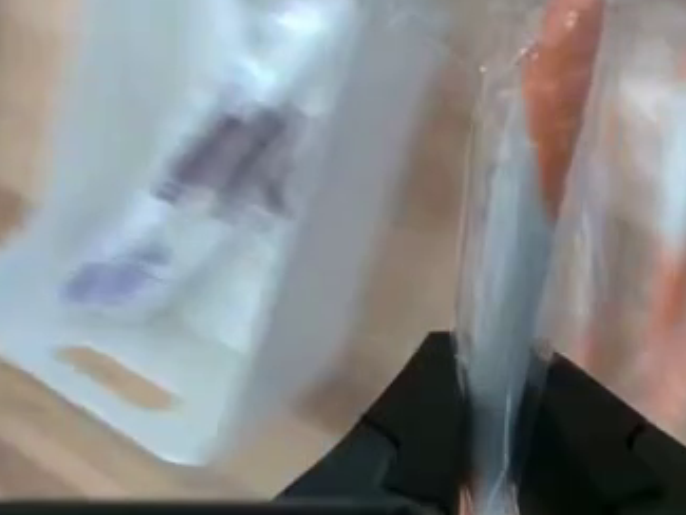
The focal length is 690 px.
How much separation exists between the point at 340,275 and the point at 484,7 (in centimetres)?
11.4

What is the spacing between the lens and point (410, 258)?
0.271 metres

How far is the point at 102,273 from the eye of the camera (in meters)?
0.288

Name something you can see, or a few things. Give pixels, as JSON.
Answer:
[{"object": "toothbrush", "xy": [524, 180]}]

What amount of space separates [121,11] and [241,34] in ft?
0.153

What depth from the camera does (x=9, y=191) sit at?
0.394 metres

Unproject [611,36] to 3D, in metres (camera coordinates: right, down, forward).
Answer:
(0.092, -0.076, 0.224)

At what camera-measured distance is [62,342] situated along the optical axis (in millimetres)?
278

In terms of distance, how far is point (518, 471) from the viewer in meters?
0.088

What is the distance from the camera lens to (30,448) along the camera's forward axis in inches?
15.90

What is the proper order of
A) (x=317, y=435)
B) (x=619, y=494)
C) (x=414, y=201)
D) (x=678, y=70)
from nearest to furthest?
(x=619, y=494), (x=678, y=70), (x=414, y=201), (x=317, y=435)

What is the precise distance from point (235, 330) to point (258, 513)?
268 millimetres

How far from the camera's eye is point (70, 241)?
29.1 cm

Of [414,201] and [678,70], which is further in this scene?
[414,201]

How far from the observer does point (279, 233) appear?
283 millimetres

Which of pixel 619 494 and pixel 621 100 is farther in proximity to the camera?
pixel 621 100

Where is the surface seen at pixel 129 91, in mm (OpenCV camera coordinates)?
(-85, -67, 286)
